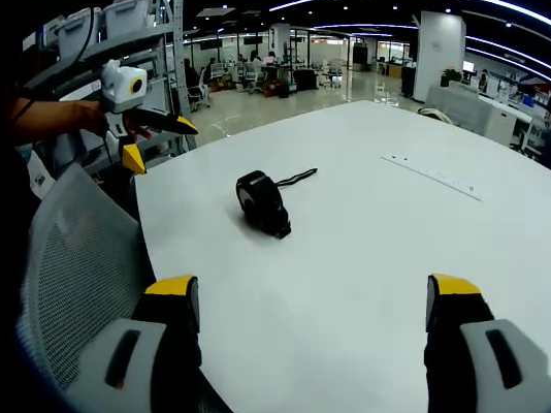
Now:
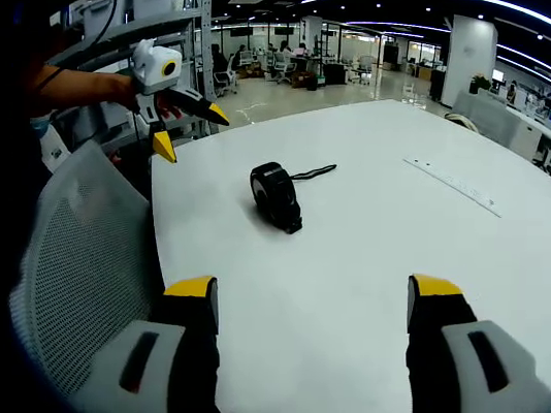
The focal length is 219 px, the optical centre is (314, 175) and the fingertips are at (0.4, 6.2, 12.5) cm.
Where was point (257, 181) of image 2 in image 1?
[243, 190]
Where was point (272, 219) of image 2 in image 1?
[261, 225]
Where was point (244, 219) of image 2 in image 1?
[232, 228]
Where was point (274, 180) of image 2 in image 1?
[261, 187]
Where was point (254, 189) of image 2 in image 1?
[241, 198]
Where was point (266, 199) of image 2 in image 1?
[254, 207]
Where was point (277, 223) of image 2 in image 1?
[265, 229]
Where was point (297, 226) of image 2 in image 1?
[286, 230]
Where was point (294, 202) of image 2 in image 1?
[281, 208]
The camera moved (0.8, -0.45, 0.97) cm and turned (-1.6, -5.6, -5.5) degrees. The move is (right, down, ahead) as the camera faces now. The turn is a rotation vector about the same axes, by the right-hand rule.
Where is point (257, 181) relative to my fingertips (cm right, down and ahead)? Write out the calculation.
Same point in image 1: (243, 190)
Lens distortion: small
With the camera's turn undone = (243, 190) rotated by (1.6, 5.6, 5.5) degrees = (265, 178)
Parallax in x = 265 - 257 = 8 px, too small to triangulate
Depth by eye: about 31.9 cm
Right of the camera: about -8.5 cm
Down from the camera: about 0.8 cm
From the fingertips = (right, down, depth) - fingertips = (-8.5, 0.8, 31.9) - (0.4, 6.2, 12.5) = (-8.9, -5.4, 19.4) cm
Between the fingers? no
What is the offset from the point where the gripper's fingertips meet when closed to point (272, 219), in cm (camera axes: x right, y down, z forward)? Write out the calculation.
Same point in image 1: (261, 225)
Lens distortion: small
With the camera's turn undone = (261, 225) rotated by (1.6, 5.6, 5.5) degrees = (279, 214)
Parallax in x = 279 - 272 = 7 px, too small to triangulate
Depth by eye: about 32.9 cm
Right of the camera = (x - centre x) * depth / focal length = (272 - 314) * 32.9 / 219 = -6.3 cm
Down from the camera = (y - centre y) * depth / focal length = (219 - 175) * 32.9 / 219 = 6.6 cm
From the fingertips = (right, down, depth) - fingertips = (-6.3, 6.6, 32.9) - (0.4, 6.2, 12.5) = (-6.7, 0.4, 20.4) cm
Between the fingers? no
